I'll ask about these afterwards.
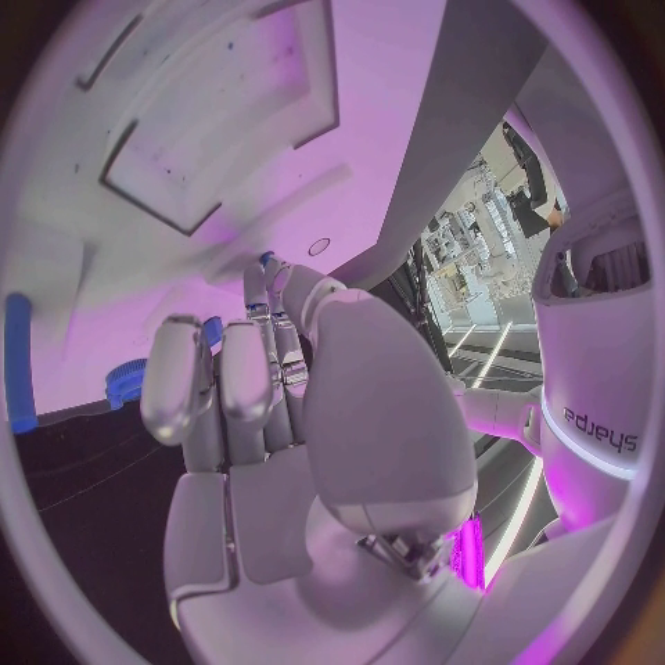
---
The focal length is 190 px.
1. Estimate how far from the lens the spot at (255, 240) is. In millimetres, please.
110mm
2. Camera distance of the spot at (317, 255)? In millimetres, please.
187mm
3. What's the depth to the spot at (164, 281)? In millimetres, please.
87mm
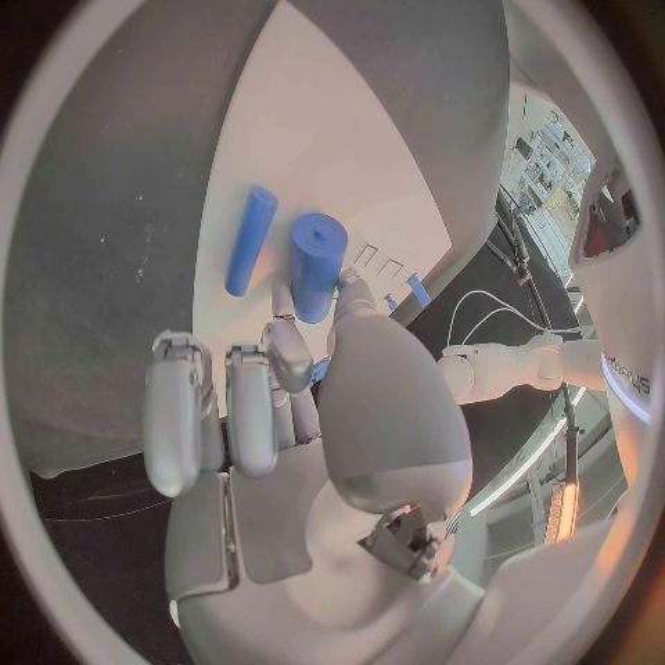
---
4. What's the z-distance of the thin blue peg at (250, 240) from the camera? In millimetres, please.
81mm
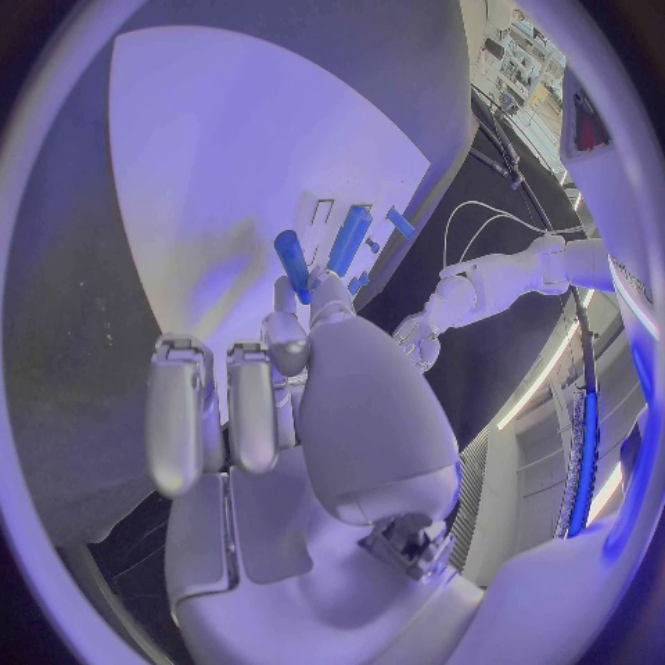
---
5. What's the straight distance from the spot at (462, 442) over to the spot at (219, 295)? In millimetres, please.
1369mm
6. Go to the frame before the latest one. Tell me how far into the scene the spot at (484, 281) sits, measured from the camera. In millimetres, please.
583mm
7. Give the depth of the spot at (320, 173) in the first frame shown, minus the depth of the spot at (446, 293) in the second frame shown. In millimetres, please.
-594mm
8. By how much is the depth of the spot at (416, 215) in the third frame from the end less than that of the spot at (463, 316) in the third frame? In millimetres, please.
88mm
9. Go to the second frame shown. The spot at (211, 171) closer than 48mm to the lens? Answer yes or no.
No
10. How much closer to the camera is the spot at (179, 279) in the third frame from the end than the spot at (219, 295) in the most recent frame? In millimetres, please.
26mm
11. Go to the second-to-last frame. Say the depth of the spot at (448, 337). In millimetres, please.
701mm
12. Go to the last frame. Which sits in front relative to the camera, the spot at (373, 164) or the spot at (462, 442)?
The spot at (373, 164)
